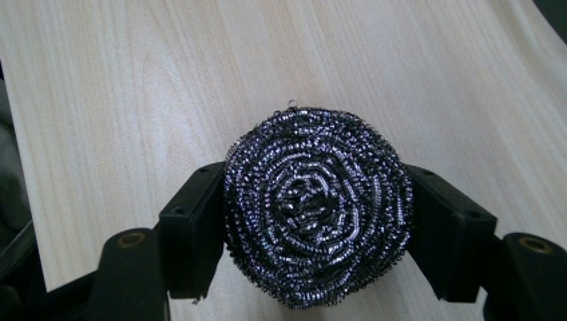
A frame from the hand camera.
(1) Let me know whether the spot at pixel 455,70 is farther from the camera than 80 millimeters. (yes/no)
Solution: Yes
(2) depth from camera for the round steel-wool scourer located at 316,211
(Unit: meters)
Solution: 0.068 meters
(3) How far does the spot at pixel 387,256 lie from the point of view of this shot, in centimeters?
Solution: 7.0 centimeters
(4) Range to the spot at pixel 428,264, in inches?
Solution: 3.0 inches
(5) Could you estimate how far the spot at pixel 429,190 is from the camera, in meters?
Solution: 0.075 meters
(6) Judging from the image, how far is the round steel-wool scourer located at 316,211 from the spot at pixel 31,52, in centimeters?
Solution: 15.7 centimeters
